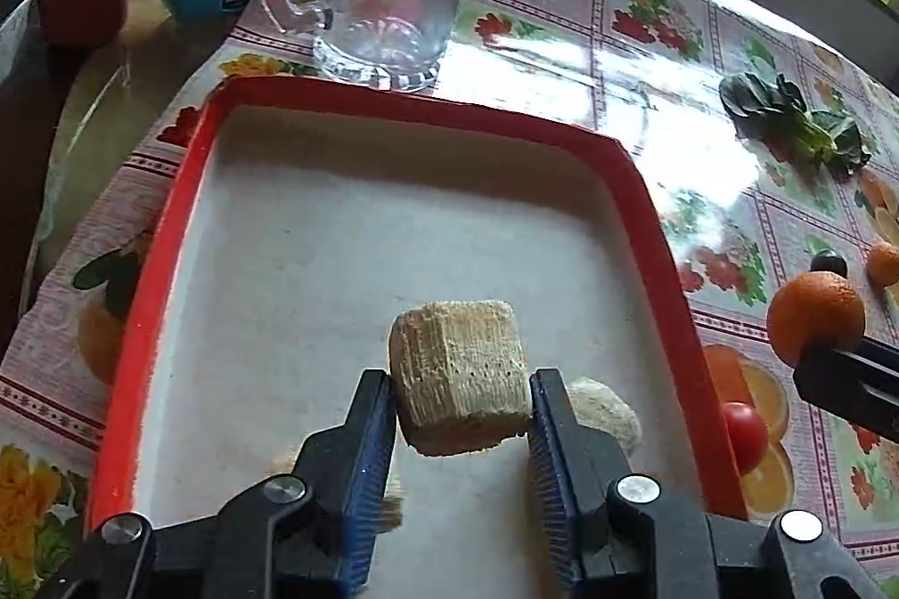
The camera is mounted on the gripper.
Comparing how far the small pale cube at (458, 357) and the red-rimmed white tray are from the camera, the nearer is the small pale cube.
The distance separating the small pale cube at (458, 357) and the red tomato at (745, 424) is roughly 151 mm.
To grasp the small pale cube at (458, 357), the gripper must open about 28 mm.
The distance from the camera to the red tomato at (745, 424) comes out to 193 mm.
